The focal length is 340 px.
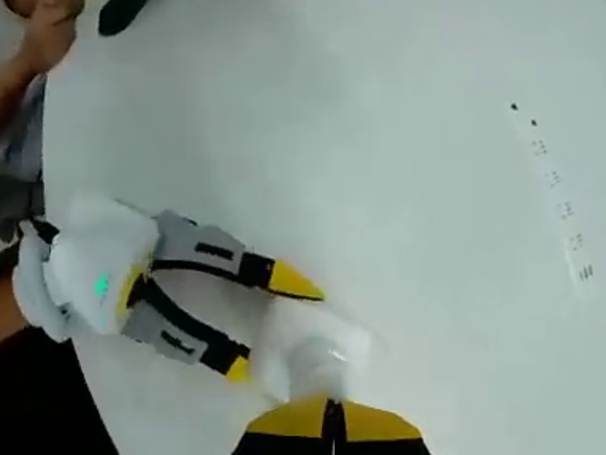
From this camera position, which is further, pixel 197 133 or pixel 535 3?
pixel 535 3

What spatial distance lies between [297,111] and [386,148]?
0.100 meters

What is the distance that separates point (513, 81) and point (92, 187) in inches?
21.15

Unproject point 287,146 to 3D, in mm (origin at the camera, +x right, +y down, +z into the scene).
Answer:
(-15, -81, 330)

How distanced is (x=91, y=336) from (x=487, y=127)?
503 millimetres

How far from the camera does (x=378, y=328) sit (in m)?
0.298

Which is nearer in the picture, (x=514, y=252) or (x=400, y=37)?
(x=514, y=252)

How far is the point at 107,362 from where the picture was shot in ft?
0.949

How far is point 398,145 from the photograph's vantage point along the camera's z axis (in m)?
0.332

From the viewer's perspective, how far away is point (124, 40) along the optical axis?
1.191 ft

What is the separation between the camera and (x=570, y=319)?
298 mm

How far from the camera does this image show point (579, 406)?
276mm

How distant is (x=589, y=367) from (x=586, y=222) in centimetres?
19.1

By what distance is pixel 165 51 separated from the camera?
35.6 cm

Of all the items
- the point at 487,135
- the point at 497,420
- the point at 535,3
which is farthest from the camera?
the point at 535,3

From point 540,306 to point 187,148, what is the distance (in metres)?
0.423

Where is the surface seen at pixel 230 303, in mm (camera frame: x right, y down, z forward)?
(-68, 71, 303)

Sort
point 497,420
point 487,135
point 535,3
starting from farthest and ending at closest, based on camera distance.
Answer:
point 535,3
point 487,135
point 497,420

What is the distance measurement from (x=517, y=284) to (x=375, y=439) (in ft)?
1.033

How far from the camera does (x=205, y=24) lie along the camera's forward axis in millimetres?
364

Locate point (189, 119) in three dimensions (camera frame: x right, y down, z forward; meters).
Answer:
(-0.123, -0.117, 0.336)

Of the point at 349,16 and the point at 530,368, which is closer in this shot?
the point at 530,368

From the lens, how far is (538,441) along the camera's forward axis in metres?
0.270
